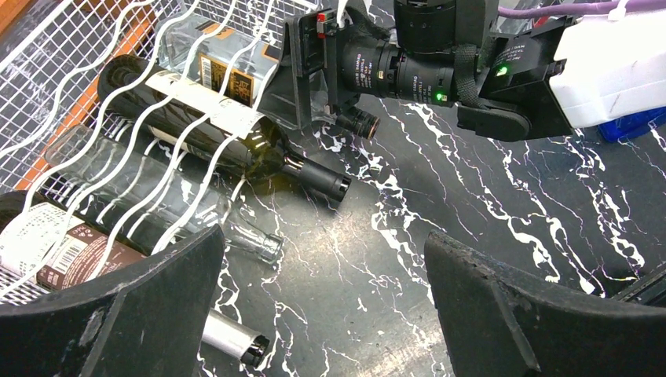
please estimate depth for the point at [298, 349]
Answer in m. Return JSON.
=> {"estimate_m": 0.356}
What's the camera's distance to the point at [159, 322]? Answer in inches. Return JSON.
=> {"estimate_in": 3.7}
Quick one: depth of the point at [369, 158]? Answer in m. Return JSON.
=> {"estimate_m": 0.434}
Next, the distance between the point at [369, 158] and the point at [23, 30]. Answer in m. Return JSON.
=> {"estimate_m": 0.500}
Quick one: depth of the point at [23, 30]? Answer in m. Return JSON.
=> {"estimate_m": 0.458}
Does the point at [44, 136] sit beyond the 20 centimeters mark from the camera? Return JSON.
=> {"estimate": true}
